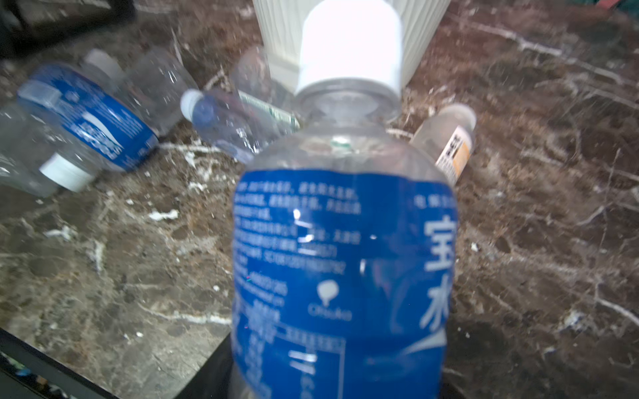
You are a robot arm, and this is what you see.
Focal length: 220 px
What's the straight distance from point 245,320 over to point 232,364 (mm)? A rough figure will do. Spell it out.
nineteen millimetres

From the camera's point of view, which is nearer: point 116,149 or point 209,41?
point 116,149

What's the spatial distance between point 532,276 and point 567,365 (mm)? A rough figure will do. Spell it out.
sixty-nine millimetres

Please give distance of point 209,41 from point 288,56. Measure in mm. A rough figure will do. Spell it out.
one hundred seventy-seven millimetres

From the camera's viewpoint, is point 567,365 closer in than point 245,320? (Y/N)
N

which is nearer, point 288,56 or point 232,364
point 232,364

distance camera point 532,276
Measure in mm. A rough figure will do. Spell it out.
two hundred nineteen millimetres

